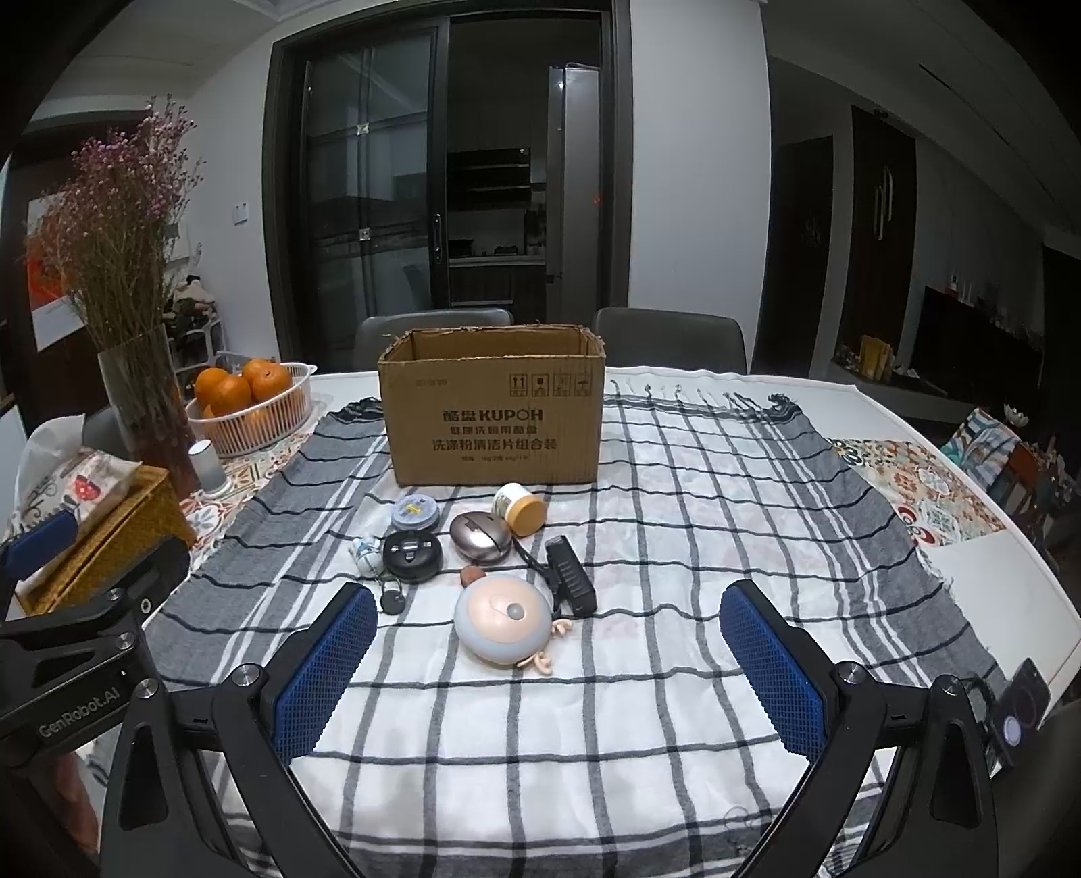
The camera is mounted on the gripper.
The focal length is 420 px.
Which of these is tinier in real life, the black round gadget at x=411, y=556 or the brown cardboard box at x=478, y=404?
the black round gadget
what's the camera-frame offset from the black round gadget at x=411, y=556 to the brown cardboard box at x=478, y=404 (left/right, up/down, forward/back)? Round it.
right 5 cm, then up 14 cm, then forward 7 cm
